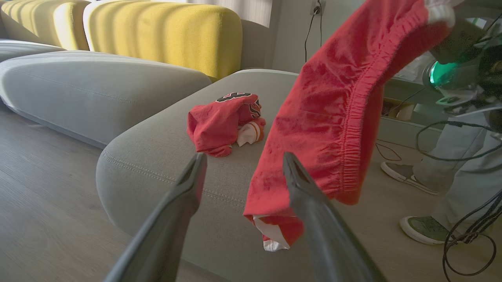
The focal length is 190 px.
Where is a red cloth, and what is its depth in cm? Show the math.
Pixel: (215, 120)
Endpoints: (217, 100), (233, 143)
Size in the image = √((233 - 217)² + (143 - 100)²) = 46 px
Physical size ≈ 9.9 cm
Depth = focal length × physical size / size in the image = 190 × 9.9 / 46 = 40.9 cm
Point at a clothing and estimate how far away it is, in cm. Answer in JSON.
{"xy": [464, 142], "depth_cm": 64.3}
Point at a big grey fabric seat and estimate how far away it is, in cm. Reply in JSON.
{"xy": [145, 157], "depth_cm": 42.6}
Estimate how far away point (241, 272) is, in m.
0.40
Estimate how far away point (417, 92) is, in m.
1.19
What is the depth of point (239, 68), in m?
1.26
